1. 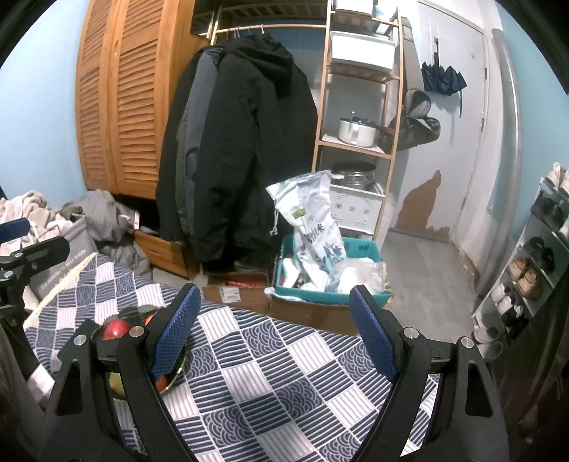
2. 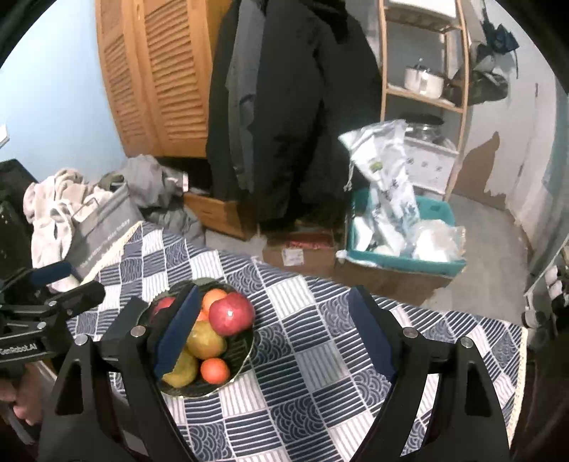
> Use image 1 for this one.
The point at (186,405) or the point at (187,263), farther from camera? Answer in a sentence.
Between the point at (186,405) and the point at (187,263), the greater distance from the camera belongs to the point at (187,263).
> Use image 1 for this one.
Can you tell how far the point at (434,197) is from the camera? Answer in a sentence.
The camera is separated from the point at (434,197) by 1.381 m.
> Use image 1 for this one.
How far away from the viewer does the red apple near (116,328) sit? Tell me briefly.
The depth of the red apple near (116,328) is 0.334 m.
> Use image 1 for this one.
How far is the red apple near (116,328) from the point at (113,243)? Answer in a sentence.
The 3D distance between the red apple near (116,328) and the point at (113,243) comes to 0.682 m.
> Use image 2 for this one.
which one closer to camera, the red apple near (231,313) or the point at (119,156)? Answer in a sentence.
Of the red apple near (231,313) and the point at (119,156), the shallower in depth is the red apple near (231,313).
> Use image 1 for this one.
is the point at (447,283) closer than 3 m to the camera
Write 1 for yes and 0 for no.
1
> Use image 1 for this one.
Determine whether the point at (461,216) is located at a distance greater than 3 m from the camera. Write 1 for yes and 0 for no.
0
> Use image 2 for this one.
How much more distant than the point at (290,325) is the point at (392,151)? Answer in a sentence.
The range offset of the point at (392,151) beyond the point at (290,325) is 0.155 m.
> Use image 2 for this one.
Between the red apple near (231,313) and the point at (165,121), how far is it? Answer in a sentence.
The direct distance between the point at (165,121) and the red apple near (231,313) works out to 0.823 m.
